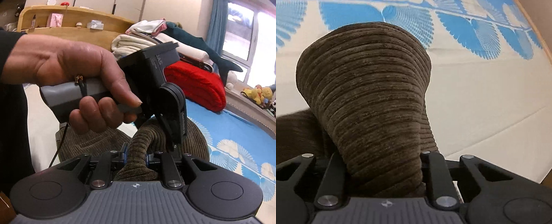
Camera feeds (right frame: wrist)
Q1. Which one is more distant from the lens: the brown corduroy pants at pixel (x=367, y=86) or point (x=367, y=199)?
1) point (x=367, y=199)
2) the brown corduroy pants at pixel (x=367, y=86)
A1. 2) the brown corduroy pants at pixel (x=367, y=86)

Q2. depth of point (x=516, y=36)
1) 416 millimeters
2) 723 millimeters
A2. 2) 723 millimeters

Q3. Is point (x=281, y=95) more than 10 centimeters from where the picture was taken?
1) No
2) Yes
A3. 2) Yes

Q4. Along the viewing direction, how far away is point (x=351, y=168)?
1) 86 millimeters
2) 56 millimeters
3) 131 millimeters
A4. 1) 86 millimeters

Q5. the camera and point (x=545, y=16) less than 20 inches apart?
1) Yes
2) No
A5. 2) No

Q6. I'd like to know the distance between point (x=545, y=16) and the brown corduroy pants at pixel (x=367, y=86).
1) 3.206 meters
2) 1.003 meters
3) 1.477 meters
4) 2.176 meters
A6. 3) 1.477 meters

